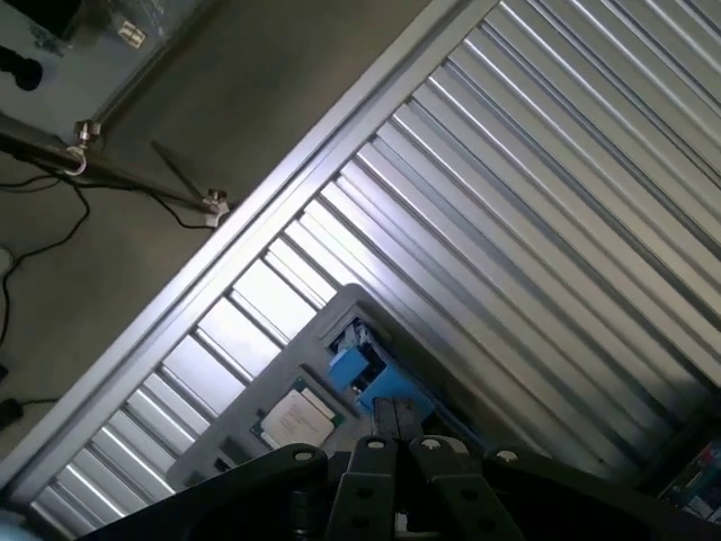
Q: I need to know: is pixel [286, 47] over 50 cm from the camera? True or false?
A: true
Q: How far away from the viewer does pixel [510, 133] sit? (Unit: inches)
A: About 13.2 in from the camera.
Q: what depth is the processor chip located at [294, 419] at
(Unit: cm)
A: That's 31.2 cm.
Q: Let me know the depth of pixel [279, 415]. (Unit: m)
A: Pixel [279, 415] sits about 0.312 m away.
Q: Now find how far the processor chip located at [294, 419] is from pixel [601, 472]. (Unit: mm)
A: Close to 237 mm.
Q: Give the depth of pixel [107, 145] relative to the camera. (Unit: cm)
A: Estimated at 115.8 cm.
